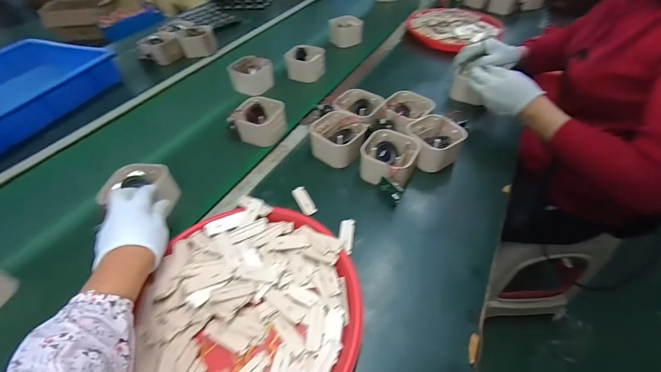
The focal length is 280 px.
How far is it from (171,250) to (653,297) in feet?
4.744

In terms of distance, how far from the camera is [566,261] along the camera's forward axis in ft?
3.184

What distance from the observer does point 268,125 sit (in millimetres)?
589

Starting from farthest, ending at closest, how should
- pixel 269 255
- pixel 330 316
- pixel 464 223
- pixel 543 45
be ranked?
pixel 543 45, pixel 464 223, pixel 269 255, pixel 330 316

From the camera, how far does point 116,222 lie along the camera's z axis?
365 millimetres

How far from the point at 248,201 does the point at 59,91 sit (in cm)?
61.2

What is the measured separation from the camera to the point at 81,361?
242mm

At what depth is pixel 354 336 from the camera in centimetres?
33.3

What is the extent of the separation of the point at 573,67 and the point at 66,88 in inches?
44.14

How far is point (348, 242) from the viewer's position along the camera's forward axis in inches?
17.31

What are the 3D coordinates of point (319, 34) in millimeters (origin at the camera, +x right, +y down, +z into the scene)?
(-42, -550, 1037)

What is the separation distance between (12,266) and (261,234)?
1.229 feet

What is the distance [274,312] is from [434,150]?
37.2 centimetres

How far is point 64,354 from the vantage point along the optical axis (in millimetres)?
235

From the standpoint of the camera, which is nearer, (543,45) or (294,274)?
(294,274)

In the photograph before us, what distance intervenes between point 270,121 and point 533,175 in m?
0.598

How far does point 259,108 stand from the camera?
606 mm

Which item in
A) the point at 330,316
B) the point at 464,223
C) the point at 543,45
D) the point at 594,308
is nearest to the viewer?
the point at 330,316

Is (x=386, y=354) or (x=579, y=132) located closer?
(x=386, y=354)

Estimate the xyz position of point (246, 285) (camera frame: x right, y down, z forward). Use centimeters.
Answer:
(-11.1, 13.2, 37.8)

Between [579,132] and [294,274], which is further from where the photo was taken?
[579,132]

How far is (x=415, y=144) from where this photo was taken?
0.496m

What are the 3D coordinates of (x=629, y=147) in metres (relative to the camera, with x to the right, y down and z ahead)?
(0.456, -0.059, 0.436)
